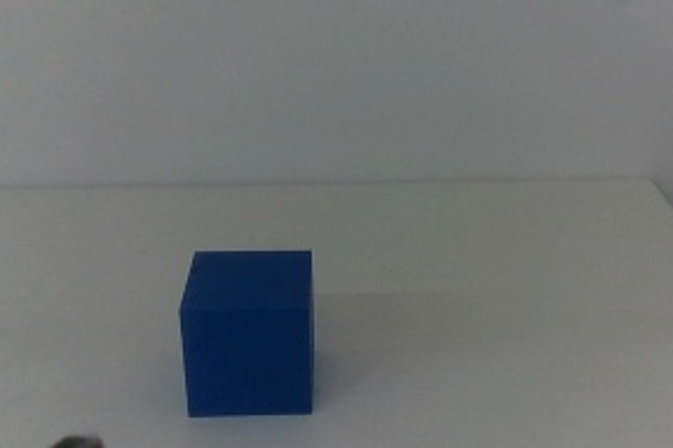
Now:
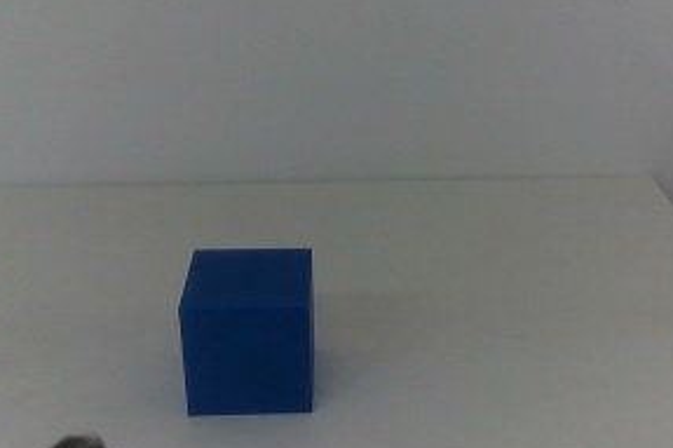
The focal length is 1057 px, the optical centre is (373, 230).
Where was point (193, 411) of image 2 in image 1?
[193, 413]
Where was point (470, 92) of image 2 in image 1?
[469, 94]
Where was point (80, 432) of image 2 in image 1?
[80, 433]
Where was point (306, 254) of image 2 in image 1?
[306, 256]
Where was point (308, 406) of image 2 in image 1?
[308, 408]
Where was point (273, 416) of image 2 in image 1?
[273, 417]
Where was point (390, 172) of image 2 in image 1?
[389, 174]
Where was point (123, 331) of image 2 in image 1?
[123, 333]
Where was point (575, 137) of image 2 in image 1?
[574, 139]
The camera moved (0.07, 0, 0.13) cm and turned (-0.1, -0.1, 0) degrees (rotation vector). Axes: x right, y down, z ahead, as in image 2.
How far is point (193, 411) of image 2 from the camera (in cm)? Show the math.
In image 1: (193, 413)
Lens distortion: small
Without the rotation = (193, 413) rotated by (0.1, 0.1, 0) degrees = (195, 411)
Parallax in x = 195 - 193 = 2 px, too small to triangulate
Depth by eye ≈ 42.4 cm
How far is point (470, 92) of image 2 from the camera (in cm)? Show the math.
In image 1: (469, 94)
Lens distortion: small
Without the rotation = (469, 94) rotated by (0.1, 0.1, 0) degrees = (471, 92)
Parallax in x = 471 - 470 = 1 px, too small to triangulate
Depth by eye ≈ 64.1 cm
